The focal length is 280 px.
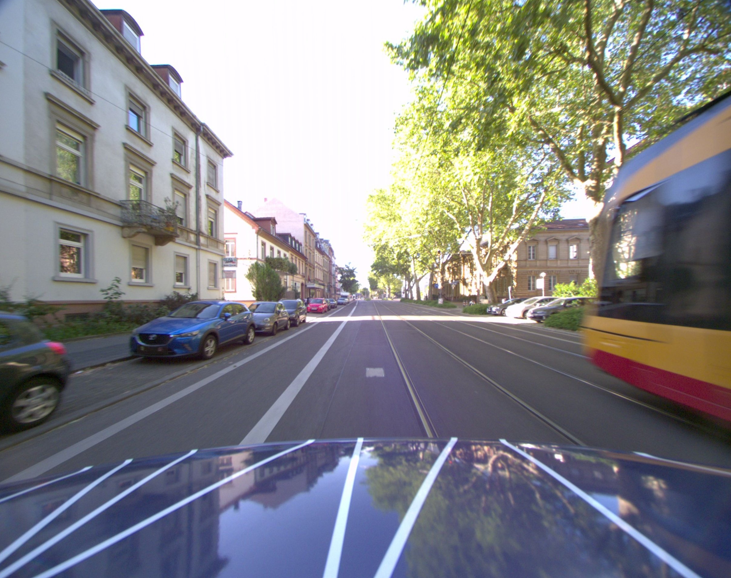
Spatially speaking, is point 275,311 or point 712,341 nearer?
point 712,341

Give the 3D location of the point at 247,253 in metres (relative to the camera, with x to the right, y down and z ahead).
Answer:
(-11.43, -3.36, 26.66)

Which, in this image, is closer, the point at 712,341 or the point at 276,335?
the point at 712,341

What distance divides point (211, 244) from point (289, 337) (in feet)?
34.2

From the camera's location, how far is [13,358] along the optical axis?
316 centimetres

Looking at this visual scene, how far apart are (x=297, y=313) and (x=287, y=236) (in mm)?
26238

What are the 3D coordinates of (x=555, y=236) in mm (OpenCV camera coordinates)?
(25836, -7140, 38681)

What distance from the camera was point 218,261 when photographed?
19440mm

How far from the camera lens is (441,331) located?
1272cm

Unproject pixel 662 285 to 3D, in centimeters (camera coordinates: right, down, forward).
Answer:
(348, -4, 333)

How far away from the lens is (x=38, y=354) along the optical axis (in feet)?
11.5

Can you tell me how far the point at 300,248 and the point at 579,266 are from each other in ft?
134

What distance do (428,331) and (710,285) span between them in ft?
32.2

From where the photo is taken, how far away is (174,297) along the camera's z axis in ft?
48.6

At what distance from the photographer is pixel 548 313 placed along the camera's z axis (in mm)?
15536

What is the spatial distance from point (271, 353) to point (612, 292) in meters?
14.9

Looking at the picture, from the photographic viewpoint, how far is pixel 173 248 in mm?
14990

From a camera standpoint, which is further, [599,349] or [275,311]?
[275,311]

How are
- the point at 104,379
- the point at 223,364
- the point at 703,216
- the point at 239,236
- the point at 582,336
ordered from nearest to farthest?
the point at 703,216, the point at 104,379, the point at 223,364, the point at 582,336, the point at 239,236

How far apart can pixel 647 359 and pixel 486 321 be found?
52.1ft

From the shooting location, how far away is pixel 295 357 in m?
7.85

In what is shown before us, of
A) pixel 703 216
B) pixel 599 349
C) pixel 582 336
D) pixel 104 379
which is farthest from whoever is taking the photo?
pixel 582 336

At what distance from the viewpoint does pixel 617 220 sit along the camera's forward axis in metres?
24.7
